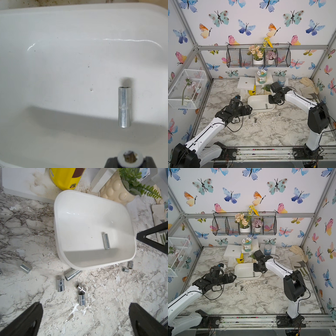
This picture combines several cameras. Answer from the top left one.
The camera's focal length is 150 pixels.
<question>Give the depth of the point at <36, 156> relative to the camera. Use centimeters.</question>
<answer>About 20.3 cm</answer>
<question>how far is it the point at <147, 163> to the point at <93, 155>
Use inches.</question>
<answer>About 5.1 in</answer>
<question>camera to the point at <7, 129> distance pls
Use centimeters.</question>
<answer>About 23.6 cm</answer>
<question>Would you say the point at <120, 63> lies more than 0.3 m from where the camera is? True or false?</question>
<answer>False</answer>
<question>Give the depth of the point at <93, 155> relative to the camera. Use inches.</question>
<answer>About 7.5 in</answer>
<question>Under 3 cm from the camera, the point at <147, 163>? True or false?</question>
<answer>False</answer>
